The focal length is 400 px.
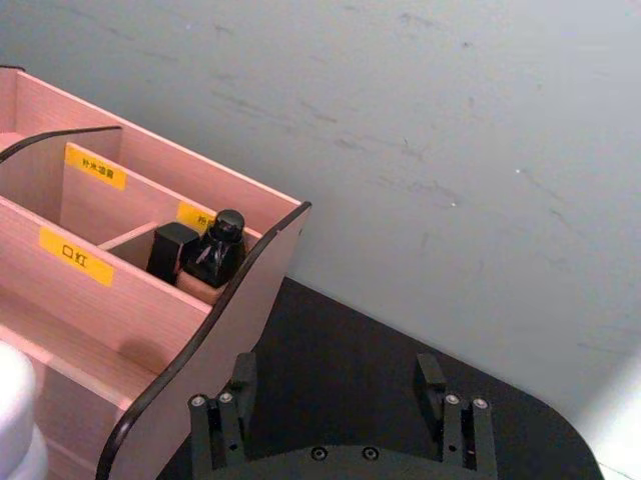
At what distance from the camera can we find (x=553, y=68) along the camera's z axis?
0.323m

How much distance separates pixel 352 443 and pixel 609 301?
282mm

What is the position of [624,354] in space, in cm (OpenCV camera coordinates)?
(30.3, 11.3, 38.6)

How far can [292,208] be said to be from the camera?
292mm

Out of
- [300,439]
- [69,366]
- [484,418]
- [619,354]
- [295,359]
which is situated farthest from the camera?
[619,354]

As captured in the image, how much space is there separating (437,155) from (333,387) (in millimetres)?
232

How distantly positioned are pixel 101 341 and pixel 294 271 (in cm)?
25.1

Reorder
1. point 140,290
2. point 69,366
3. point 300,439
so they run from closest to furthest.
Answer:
point 69,366 < point 140,290 < point 300,439

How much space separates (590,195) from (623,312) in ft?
0.402

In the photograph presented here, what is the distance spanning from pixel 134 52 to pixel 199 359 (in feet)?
1.222

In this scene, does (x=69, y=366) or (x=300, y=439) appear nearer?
(x=69, y=366)

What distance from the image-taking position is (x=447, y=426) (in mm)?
124

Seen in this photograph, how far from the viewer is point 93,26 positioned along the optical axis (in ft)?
1.394

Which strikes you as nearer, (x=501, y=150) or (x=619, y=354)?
(x=501, y=150)

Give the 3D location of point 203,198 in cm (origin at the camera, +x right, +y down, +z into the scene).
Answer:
(-9.0, -3.3, 31.2)

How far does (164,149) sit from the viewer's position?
308 millimetres

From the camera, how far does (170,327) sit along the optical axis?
8.37 inches

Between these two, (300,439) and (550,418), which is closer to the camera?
(300,439)

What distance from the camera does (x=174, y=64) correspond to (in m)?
0.415

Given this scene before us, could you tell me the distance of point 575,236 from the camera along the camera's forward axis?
0.362m

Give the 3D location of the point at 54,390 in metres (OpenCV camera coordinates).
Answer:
(-0.113, 0.064, 0.167)

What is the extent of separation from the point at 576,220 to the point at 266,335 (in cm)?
30.2

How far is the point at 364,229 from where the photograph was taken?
0.418 m
